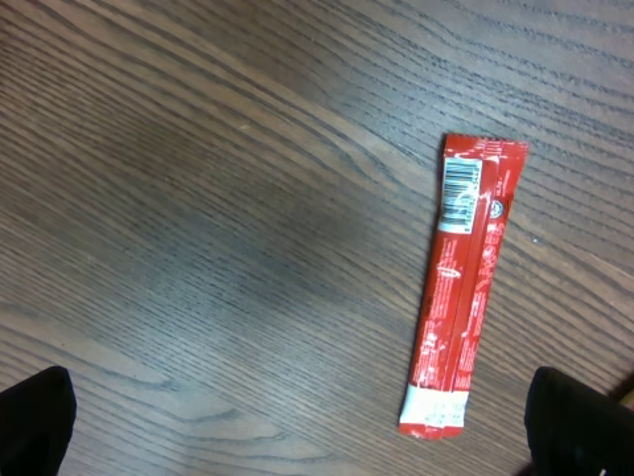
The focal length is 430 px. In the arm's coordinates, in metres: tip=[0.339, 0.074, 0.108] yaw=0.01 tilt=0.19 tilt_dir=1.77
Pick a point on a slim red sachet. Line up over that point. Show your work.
Slim red sachet: at (484, 160)
Spot straight below the gripper: (301, 243)
Offset right in the picture ≈ 0.079 m
Offset up in the picture ≈ 0.041 m
Picture right, in the arm's axes = (cos(yaw), sin(yaw)) = (cos(0.01), sin(0.01)) = (1.000, 0.010)
Picture up, in the arm's axes = (-sin(yaw), cos(yaw)) = (-0.010, 1.000)
Move = offset right · picture right + offset up · picture up = 0.079 · (1.000, 0.010) + 0.041 · (-0.010, 1.000) = (0.079, 0.042) m
Target = tip + move = (0.339, 0.074) + (0.079, 0.042) = (0.418, 0.116) m
Distance to move = √(0.079² + 0.042²) = 0.089 m
Lined up already (within 0.02 m)? 0.089 ≥ 0.02, so no
